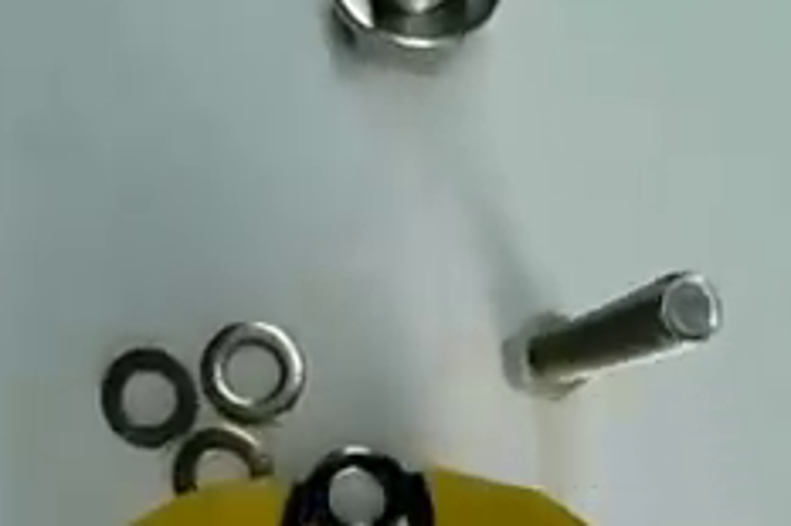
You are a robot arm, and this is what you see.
What depth would a depth sensor at the camera report for the washer at (242, 337) in centimeters? Digits only.
13.4
What's the grasp width for the washer at (242, 337) in centimeters? Digits only.
1.9
